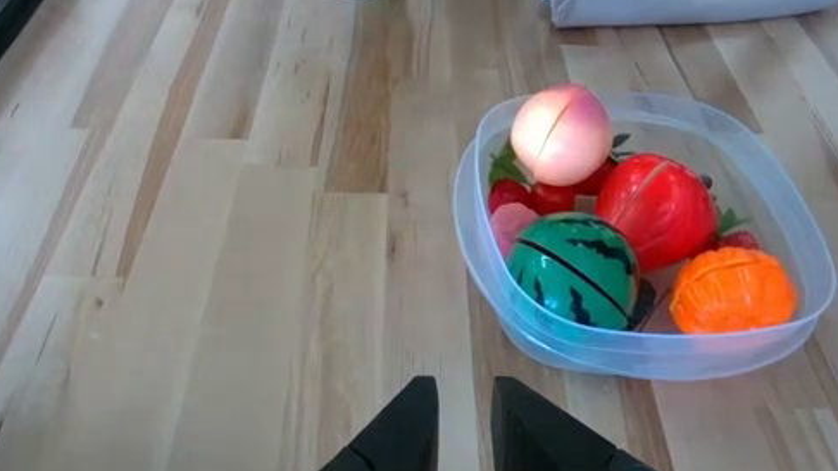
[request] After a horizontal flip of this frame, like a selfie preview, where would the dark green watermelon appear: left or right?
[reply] Left.
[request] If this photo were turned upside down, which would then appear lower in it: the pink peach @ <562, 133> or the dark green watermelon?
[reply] The pink peach.
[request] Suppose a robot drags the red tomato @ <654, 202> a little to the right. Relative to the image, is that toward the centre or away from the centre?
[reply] Away from the centre.
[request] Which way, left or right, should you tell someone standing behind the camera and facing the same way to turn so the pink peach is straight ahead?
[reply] Right.
